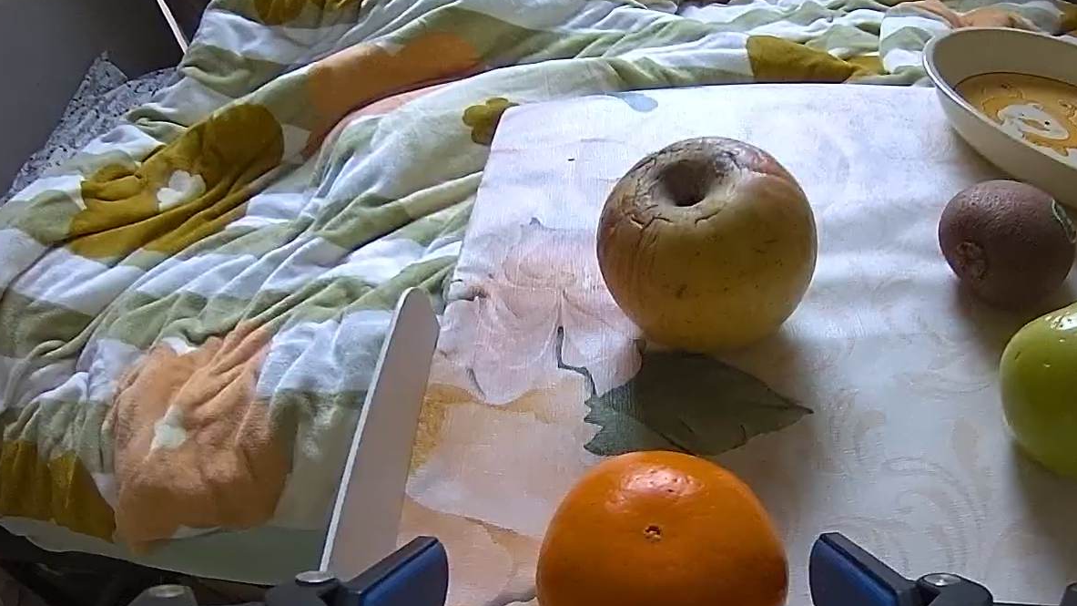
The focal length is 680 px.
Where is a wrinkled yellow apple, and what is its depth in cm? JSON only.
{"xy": [707, 241], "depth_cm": 18.8}
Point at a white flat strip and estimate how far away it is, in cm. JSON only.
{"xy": [387, 428], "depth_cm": 19.0}
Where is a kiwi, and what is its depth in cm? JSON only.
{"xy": [1005, 241], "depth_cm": 21.0}
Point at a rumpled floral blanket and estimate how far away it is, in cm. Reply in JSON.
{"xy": [176, 212], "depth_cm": 67.2}
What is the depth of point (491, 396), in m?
0.226
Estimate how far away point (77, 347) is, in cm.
55.8
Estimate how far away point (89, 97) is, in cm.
85.6
